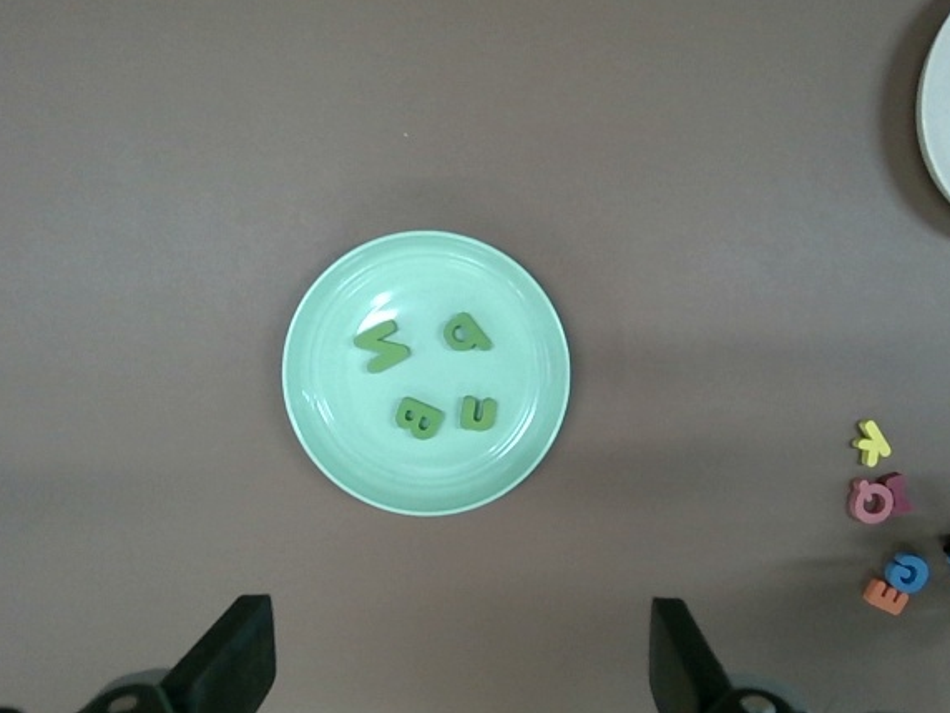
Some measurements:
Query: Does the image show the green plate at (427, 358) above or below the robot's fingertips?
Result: Above
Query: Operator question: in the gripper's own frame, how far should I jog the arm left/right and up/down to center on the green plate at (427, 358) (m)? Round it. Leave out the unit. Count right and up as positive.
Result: (-0.04, 0.06)
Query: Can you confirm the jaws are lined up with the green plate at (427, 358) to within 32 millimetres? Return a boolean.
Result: False
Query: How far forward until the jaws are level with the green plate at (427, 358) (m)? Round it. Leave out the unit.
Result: 0.31
